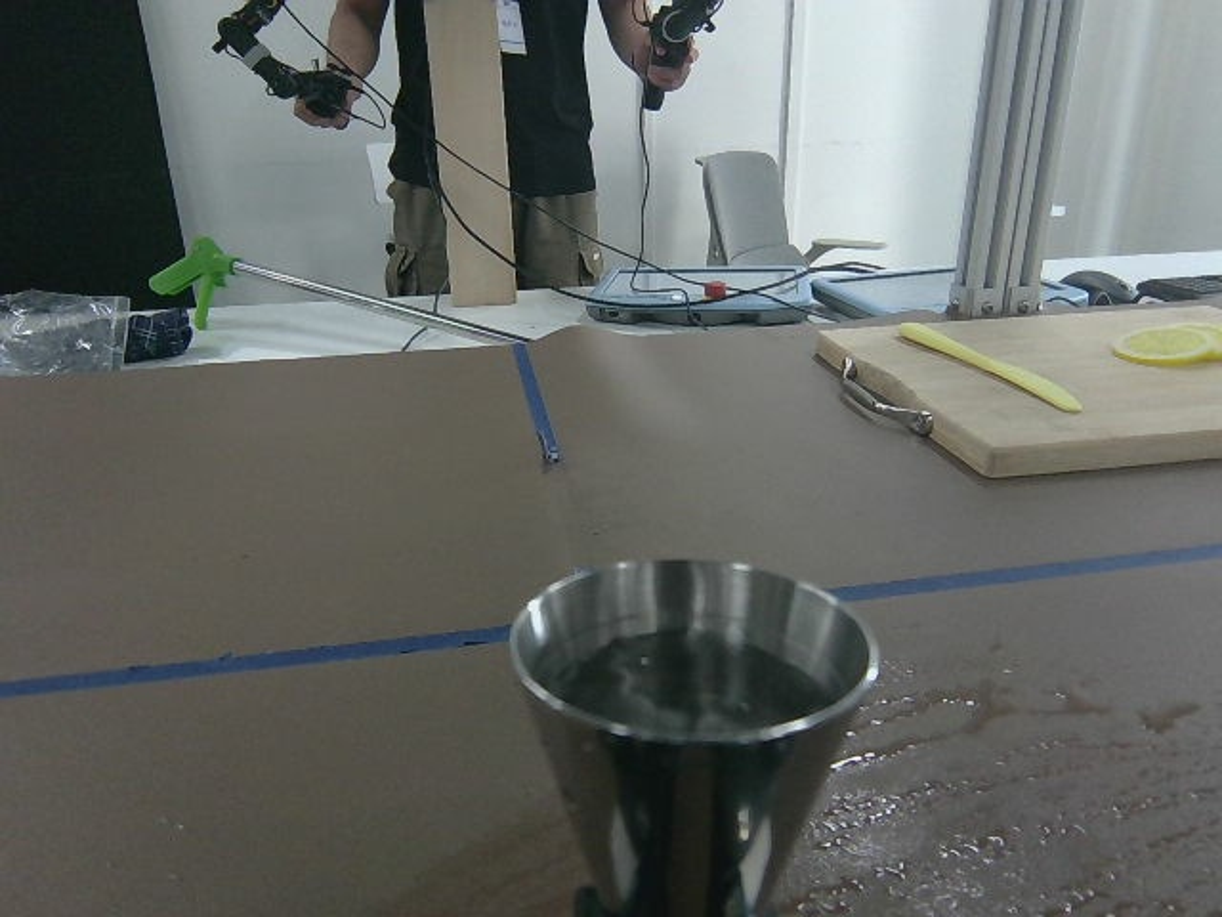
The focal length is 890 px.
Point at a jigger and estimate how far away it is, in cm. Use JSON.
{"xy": [694, 686], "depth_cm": 20.6}
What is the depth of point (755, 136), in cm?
255.2
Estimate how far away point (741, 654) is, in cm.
20.8
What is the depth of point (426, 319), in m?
1.022
